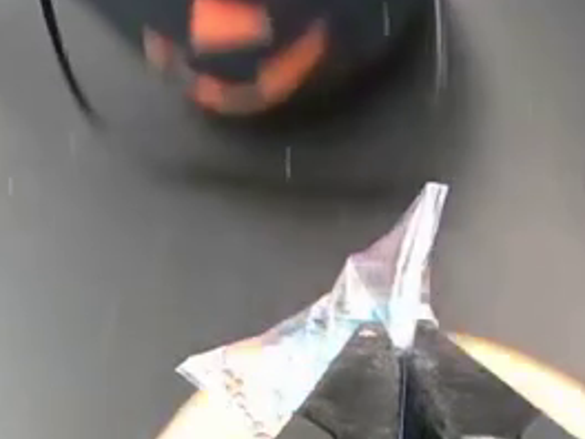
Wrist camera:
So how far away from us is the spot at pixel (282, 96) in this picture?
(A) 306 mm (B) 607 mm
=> A
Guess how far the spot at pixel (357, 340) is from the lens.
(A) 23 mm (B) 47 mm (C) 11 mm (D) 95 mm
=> D
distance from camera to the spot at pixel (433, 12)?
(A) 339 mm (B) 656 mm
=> A
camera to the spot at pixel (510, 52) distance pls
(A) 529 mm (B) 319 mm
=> B
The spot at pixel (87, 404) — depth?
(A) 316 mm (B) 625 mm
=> A
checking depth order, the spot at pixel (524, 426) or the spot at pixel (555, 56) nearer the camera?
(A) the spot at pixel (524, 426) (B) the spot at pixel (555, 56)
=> A
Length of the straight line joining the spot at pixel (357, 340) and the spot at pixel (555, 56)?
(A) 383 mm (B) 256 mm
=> B
